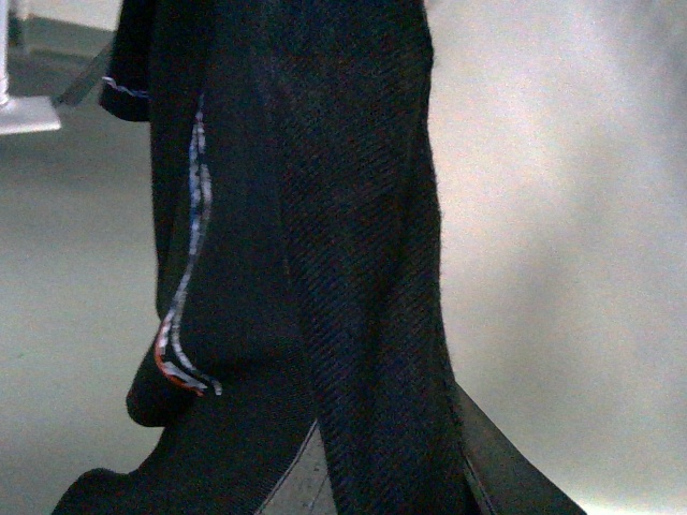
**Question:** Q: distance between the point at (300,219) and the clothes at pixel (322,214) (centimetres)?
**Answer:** about 0.3 cm

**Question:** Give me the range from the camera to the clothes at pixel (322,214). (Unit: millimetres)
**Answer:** about 62 mm

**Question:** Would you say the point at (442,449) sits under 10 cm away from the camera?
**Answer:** yes

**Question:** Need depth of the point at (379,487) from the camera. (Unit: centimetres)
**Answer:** about 6.1 cm

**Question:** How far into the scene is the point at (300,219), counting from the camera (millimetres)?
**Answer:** about 62 mm

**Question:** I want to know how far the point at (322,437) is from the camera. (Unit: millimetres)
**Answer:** about 63 mm

